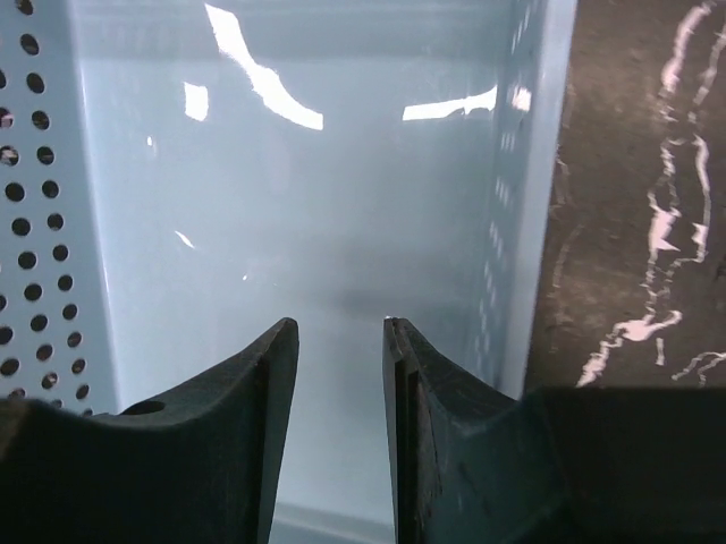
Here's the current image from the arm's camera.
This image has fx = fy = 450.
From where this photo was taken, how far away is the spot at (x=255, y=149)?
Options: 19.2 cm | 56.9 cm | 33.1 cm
19.2 cm
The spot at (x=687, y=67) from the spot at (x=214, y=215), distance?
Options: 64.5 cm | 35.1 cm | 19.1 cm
19.1 cm
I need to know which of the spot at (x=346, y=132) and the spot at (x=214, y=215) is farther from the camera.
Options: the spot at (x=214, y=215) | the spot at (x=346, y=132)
the spot at (x=214, y=215)
